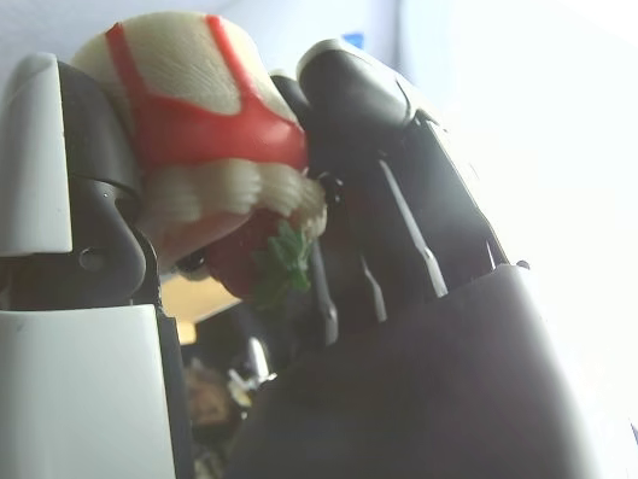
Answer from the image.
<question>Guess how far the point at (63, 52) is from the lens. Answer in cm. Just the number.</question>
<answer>28.5</answer>
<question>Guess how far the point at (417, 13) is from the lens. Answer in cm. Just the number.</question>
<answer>41.9</answer>
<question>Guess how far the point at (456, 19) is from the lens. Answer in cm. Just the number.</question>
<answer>37.8</answer>
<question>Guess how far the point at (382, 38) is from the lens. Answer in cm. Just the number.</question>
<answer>46.9</answer>
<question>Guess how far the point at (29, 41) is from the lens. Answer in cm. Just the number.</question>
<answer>26.6</answer>
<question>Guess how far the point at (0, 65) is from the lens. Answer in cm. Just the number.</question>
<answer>26.8</answer>
